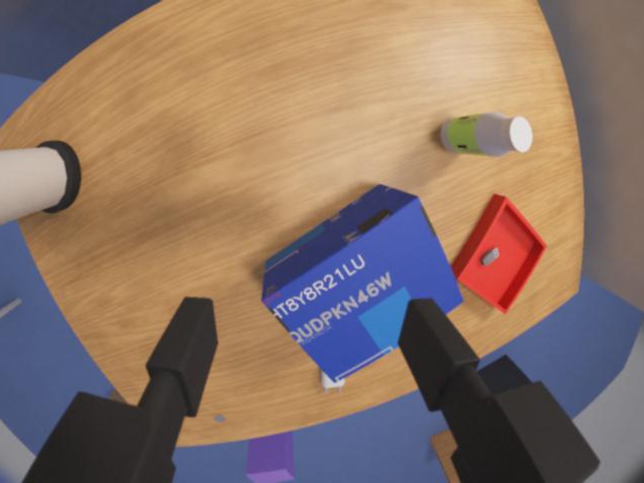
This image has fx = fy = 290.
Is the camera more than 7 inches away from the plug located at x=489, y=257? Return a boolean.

true

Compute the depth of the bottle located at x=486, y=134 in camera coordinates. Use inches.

around 8.6 inches

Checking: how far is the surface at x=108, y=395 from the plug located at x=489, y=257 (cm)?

around 223.0 centimetres

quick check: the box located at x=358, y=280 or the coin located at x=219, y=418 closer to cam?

the box

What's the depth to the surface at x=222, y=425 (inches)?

around 15.0 inches

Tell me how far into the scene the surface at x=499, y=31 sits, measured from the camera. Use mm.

around 263 millimetres

